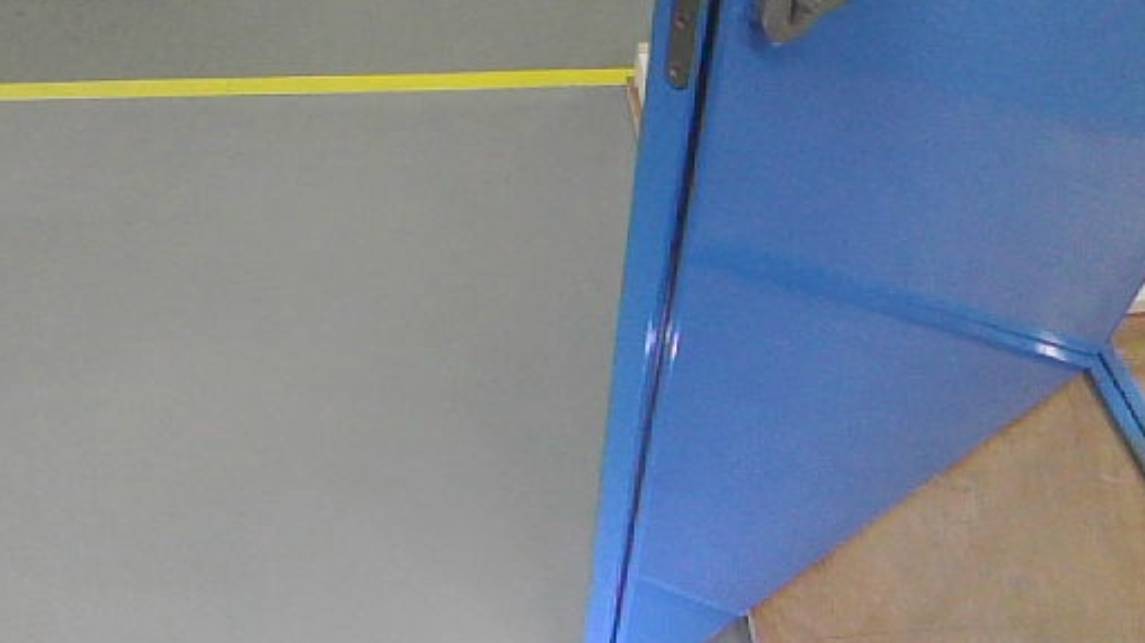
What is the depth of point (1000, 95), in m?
0.882
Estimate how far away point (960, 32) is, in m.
0.782
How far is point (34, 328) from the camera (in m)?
1.775
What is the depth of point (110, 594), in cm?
145.8
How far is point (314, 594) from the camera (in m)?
1.442
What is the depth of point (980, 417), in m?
1.534
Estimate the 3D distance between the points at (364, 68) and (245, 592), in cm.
116.4
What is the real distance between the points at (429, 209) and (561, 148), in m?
0.285
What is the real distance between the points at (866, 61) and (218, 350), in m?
1.219
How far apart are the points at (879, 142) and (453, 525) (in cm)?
86.3
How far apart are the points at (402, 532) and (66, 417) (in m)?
0.563
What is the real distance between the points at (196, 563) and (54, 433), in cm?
35.7
